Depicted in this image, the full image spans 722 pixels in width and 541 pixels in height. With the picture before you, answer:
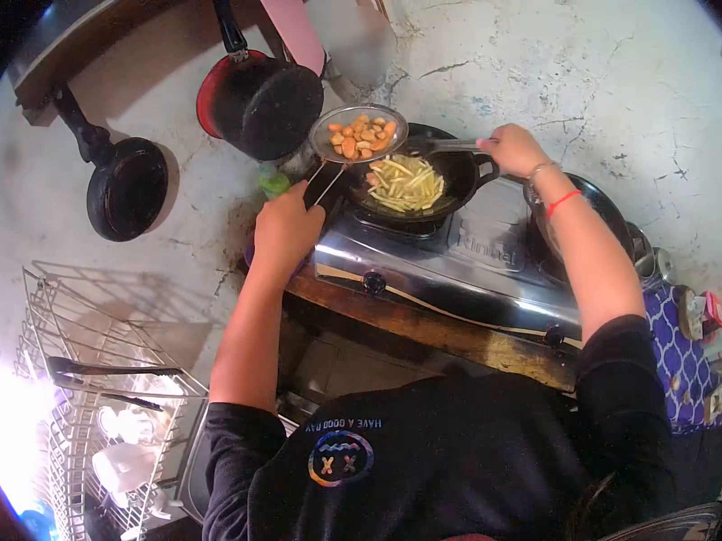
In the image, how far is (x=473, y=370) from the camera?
521 millimetres

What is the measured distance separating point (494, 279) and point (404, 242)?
0.20 meters

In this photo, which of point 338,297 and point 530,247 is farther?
point 338,297

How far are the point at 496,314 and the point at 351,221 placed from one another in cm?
36.2

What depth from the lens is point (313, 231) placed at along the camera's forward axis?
1.100 ft

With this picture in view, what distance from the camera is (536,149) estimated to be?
0.30 meters

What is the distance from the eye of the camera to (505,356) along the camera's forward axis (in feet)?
1.79

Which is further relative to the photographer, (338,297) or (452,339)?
(338,297)

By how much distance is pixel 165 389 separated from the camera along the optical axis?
354 mm

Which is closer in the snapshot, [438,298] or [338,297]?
[438,298]

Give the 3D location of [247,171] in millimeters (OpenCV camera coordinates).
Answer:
(-278, -242, 604)

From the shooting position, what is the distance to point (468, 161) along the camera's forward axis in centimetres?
52.2

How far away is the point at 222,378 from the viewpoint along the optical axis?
0.27 m

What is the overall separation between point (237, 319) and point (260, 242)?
0.299 ft

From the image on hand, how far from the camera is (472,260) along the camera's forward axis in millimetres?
526

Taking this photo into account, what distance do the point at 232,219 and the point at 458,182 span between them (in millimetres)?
534

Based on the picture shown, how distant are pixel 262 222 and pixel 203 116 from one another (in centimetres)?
29.6

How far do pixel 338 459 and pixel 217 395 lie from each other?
0.16 m

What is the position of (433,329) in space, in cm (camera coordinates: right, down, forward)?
(15.6, 12.7, 57.0)

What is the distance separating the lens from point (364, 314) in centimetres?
62.4

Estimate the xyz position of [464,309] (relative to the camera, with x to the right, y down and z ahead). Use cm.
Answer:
(21.1, 7.8, 53.4)
